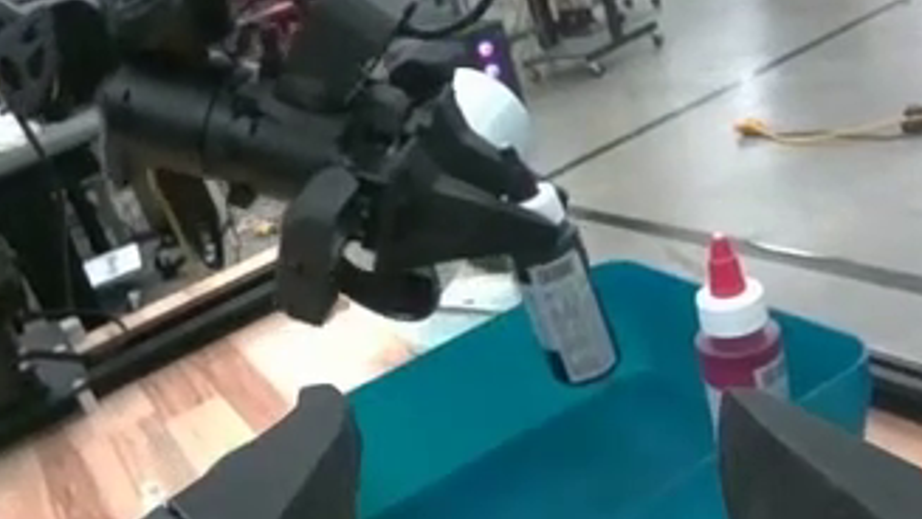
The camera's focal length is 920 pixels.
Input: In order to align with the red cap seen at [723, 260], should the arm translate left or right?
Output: Right
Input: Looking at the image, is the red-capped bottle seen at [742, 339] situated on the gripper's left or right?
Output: Right
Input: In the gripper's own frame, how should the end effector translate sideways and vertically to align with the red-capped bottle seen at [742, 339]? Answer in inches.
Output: 4.2 inches to the right, 4.1 inches down
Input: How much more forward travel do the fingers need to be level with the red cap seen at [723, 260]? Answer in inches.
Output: About 10.1 inches
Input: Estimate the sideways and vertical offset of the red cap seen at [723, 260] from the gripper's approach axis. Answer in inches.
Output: 3.9 inches to the right, 2.9 inches down
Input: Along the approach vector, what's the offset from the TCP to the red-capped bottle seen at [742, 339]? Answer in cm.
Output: About 24.4 centimetres
